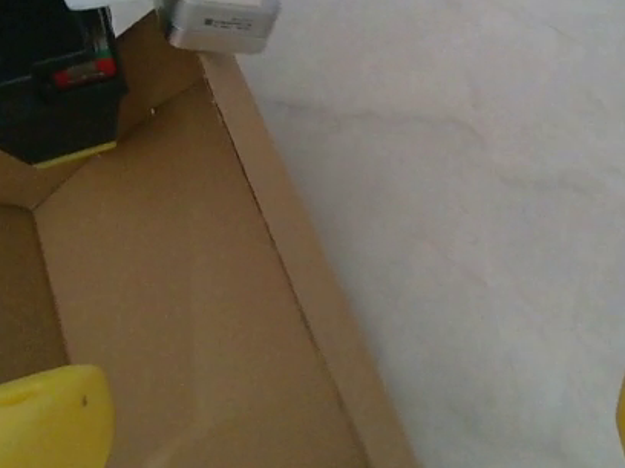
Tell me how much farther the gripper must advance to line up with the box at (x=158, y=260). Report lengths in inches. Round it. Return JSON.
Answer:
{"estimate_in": 6}
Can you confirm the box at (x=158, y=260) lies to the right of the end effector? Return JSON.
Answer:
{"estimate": false}
